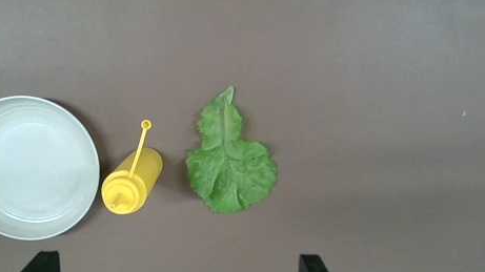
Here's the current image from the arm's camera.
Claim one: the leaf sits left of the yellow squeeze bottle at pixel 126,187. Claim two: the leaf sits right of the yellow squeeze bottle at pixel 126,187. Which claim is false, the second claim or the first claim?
The first claim
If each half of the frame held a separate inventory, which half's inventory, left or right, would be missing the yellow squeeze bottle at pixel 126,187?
Right
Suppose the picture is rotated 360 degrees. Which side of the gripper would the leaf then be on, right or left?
Right
